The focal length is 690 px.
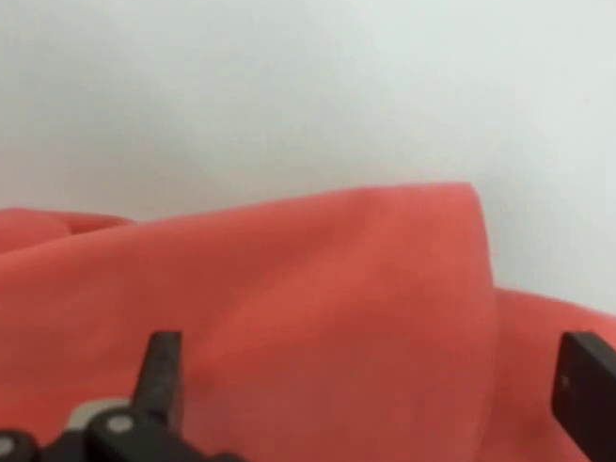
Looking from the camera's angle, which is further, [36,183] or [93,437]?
[36,183]

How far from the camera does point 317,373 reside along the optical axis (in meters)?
0.169

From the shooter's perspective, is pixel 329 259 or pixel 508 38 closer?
pixel 329 259

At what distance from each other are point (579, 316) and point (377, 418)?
0.200ft

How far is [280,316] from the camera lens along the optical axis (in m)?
0.170

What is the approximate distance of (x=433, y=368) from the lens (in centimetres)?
17.2

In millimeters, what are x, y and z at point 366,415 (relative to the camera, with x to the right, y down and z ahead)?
(14, 46, 173)

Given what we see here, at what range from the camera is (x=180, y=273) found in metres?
0.170

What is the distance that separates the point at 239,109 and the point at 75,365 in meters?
0.084

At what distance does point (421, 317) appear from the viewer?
170 millimetres

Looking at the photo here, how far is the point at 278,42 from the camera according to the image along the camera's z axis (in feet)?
0.625

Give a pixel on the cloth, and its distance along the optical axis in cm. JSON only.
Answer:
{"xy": [306, 303], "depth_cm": 17.0}

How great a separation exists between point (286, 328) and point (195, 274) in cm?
2.7

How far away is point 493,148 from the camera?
20.5 cm

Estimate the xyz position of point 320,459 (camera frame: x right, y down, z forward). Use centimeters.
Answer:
(0.3, 5.8, 17.3)

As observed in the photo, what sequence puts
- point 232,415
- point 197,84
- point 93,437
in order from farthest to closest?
point 197,84
point 232,415
point 93,437

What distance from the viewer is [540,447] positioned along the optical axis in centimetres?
18.5

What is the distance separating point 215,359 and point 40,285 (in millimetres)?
48
